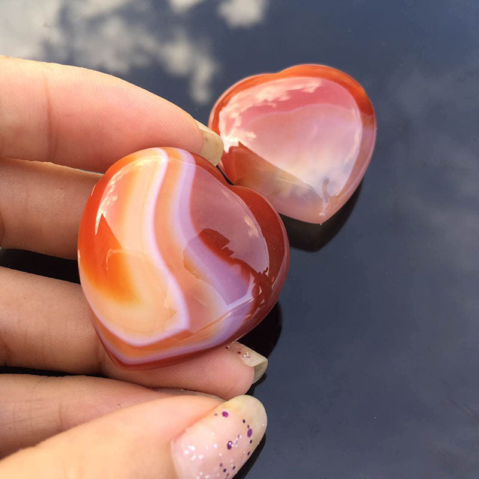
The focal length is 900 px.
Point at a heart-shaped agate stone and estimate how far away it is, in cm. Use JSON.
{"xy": [177, 257], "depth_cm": 16.4}
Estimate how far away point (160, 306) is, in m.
0.163
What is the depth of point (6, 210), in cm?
19.0
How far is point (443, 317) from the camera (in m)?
0.186
